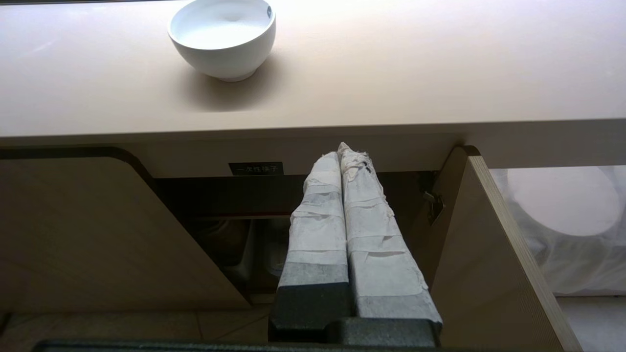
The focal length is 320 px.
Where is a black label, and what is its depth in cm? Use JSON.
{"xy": [256, 168], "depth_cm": 39.8}
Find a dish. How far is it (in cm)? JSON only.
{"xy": [223, 36], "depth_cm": 38.4}
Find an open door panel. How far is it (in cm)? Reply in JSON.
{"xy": [489, 253], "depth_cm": 34.0}
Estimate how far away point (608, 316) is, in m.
1.056
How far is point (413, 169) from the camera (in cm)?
40.5
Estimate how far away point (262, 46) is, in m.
0.333
